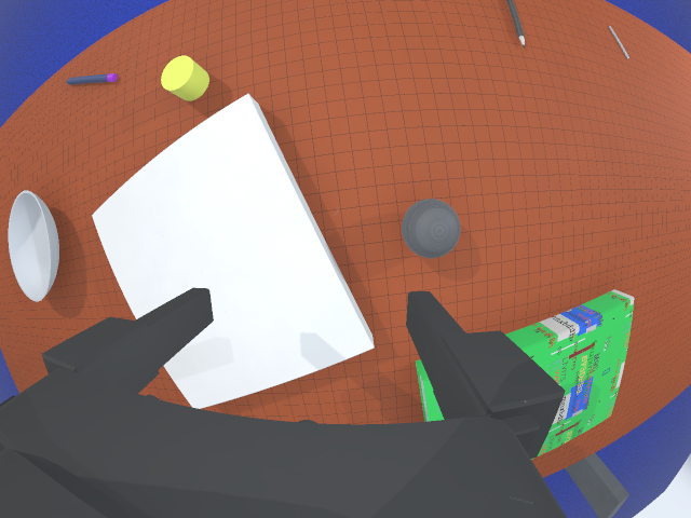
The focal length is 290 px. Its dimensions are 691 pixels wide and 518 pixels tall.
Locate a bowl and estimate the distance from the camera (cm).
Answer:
(32, 245), 23.0 cm

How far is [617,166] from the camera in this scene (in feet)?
0.671

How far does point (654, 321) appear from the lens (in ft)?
0.768

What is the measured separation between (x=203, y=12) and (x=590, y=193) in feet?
1.386

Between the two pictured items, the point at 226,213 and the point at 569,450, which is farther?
the point at 569,450

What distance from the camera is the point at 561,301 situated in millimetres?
231

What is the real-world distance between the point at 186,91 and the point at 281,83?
8.1 cm

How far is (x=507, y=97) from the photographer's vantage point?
20.1 cm

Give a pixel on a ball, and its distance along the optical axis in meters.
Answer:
(431,228), 0.181 meters

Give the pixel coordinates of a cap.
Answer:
(185,78)

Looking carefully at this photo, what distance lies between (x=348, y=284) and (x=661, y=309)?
0.446 meters

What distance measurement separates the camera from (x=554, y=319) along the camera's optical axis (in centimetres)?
22.7

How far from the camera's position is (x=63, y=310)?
0.250m

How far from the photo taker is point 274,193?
0.641 feet

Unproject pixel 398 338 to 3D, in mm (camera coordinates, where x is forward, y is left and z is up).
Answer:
(240, -46, -68)

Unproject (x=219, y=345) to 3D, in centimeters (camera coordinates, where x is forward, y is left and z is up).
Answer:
(21.7, 10.4, -7.2)

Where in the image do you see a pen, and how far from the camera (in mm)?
[516, 22], 179 mm

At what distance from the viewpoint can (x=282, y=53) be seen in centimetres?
20.0

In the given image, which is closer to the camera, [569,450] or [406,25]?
[406,25]

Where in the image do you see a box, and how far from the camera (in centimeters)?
[238,250], 20.3 centimeters

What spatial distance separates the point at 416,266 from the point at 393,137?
103 mm
